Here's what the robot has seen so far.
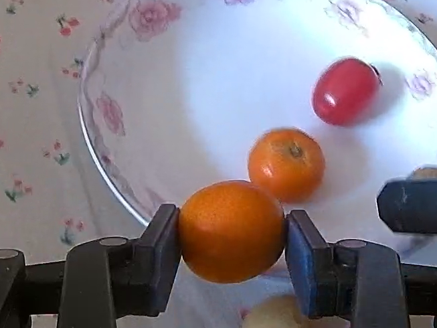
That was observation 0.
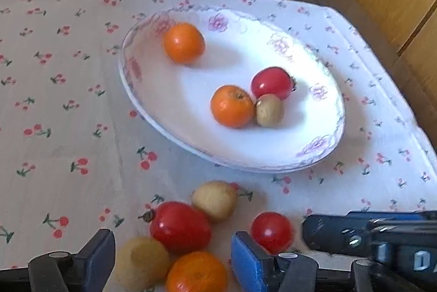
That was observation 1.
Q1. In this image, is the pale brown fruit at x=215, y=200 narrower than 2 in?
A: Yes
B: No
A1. A

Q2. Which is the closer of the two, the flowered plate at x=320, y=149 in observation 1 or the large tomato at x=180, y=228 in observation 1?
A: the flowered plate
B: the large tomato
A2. B

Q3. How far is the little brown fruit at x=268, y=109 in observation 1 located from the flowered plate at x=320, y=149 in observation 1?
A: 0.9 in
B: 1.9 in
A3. B

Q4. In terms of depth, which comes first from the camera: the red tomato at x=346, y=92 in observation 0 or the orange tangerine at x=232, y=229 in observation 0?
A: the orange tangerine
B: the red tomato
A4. A

